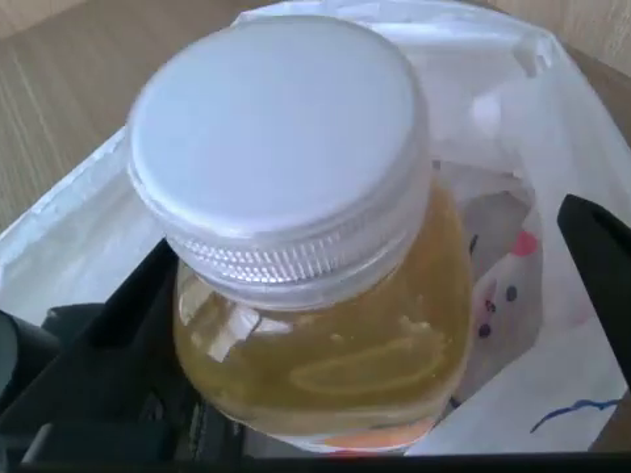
Q: Pick the farther one: the spot at (11, 246) or the spot at (53, 53).
A: The spot at (53, 53)
Q: depth check: the spot at (15, 63) beyond the spot at (28, 137)?
A: Yes
Q: For this photo, is the spot at (69, 45) or the spot at (75, 116) closer to the camera?
A: The spot at (75, 116)
Q: Calculate the distance from the spot at (28, 137) to the spot at (69, 45). No need to be exact.
A: 12 centimeters
Q: Work out how far the spot at (588, 21) is from the camera's viewpoint. No need to be exact.
A: 25 centimeters
